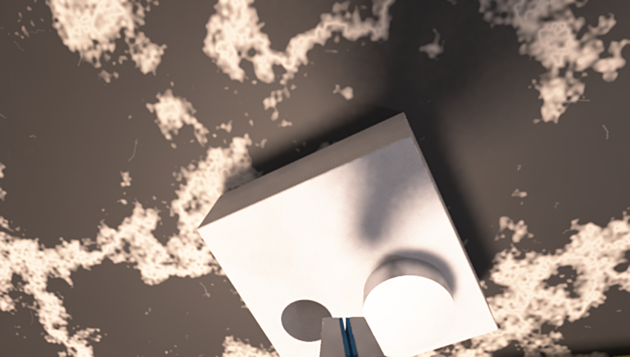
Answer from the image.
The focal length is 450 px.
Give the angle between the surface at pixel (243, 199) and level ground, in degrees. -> 90
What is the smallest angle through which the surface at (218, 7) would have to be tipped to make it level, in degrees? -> 0
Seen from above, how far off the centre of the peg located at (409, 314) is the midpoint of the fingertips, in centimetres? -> 2.9
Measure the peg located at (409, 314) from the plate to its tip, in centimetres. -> 1.4
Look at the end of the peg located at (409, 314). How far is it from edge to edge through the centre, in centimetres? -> 4.0
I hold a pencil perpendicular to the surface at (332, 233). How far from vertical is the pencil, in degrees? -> 0
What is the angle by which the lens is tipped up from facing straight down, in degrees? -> 23
